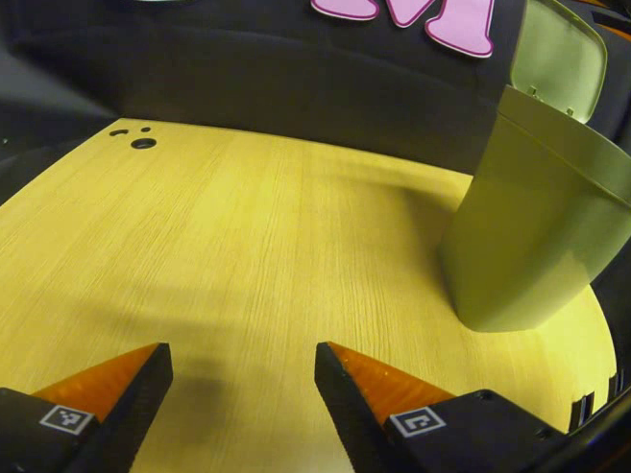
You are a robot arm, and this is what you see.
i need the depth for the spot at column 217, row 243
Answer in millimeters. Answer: 377 millimetres
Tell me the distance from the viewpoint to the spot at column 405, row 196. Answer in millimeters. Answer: 581 millimetres
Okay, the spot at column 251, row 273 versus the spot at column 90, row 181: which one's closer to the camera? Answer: the spot at column 251, row 273
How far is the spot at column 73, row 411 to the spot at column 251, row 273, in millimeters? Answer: 292 millimetres
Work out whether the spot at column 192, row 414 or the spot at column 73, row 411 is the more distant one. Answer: the spot at column 192, row 414
